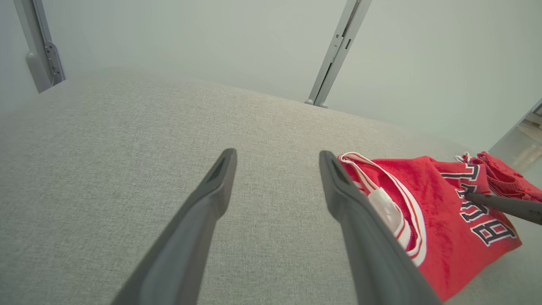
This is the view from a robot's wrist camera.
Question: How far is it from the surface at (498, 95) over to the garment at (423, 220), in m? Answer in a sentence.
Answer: In the real scene, the surface at (498, 95) and the garment at (423, 220) are separated by 1.074 m, point to point.

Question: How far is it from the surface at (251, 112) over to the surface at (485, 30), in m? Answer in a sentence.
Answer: In the real scene, the surface at (251, 112) and the surface at (485, 30) are separated by 0.954 m, point to point.

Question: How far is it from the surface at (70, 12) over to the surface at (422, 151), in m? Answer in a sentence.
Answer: In the real scene, the surface at (70, 12) and the surface at (422, 151) are separated by 1.121 m, point to point.

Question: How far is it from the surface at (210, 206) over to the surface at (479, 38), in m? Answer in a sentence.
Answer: In the real scene, the surface at (210, 206) and the surface at (479, 38) are separated by 1.114 m, point to point.

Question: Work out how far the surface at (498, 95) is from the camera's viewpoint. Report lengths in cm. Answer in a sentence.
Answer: The estimated depth of the surface at (498, 95) from the camera is 85.4 cm.

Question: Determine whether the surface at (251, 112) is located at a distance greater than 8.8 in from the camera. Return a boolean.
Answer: true

